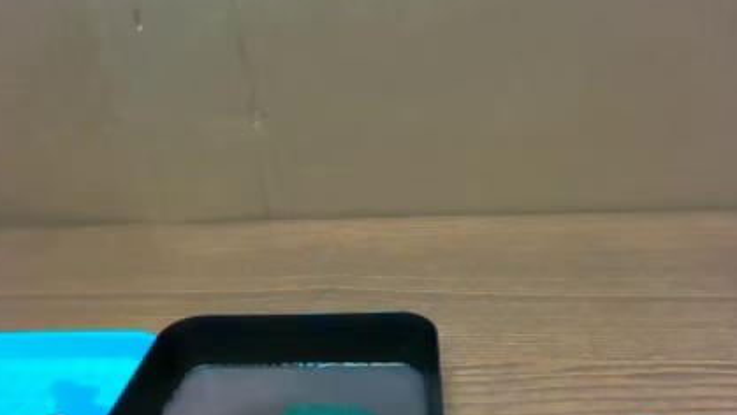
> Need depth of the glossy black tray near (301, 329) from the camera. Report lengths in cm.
38.9
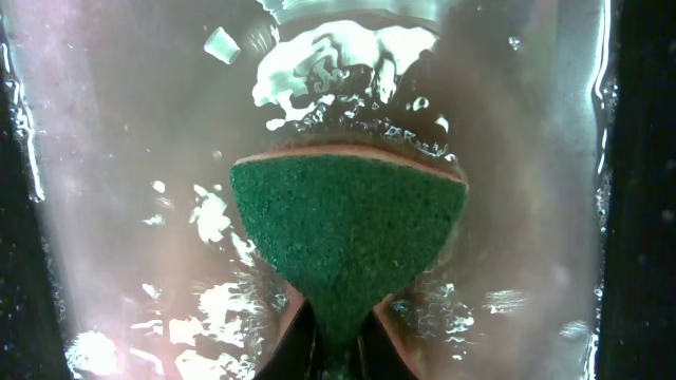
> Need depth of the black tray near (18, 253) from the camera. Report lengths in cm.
10.6
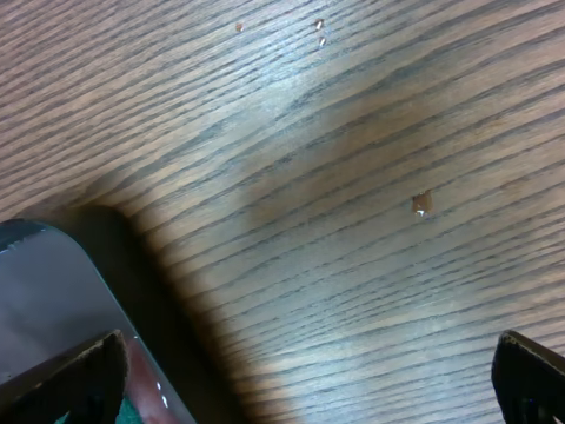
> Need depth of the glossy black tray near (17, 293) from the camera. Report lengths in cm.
20.8
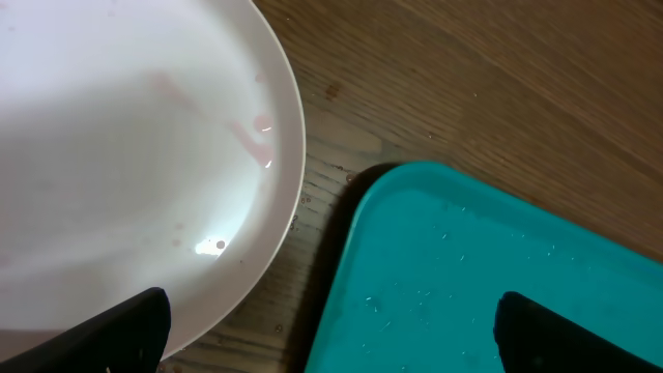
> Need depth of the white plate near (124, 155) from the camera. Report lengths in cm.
15.3
